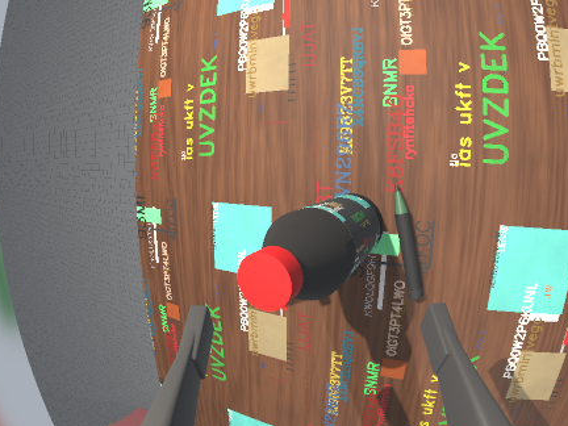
Q: Which sits in front relative to the camera, the marker located at x=408, y=247 or the bottle located at x=310, y=251?
A: the bottle
Q: Which is nearer to us in this shot, the surface at x=107, y=107 or the surface at x=234, y=189?
A: the surface at x=234, y=189
Q: depth from camera for the surface at x=138, y=138
In centimeters, please. Round it. Write numbers in words.
A: forty-one centimetres
Q: How much distance separates the camera from the surface at x=318, y=195, in centimeters? Round it. Write numbers in words.
A: thirty-one centimetres
Q: Is the surface at x=275, y=197 more remote from the camera than the surface at x=91, y=213? (Y/N)
A: N
Q: Depth of the surface at x=167, y=343 from the viewer, in centimeters? Round it. Write numbers in words.
A: forty-four centimetres
